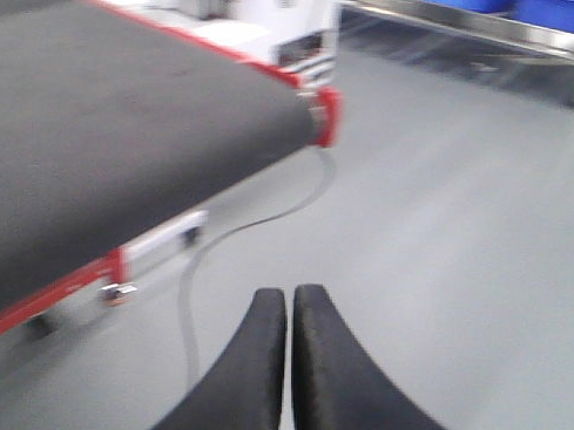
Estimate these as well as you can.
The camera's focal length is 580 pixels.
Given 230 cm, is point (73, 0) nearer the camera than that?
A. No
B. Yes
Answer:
B
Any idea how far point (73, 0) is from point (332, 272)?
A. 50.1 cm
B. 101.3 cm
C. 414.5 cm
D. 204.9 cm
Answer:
B
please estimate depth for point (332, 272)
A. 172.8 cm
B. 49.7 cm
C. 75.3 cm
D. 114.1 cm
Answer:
A
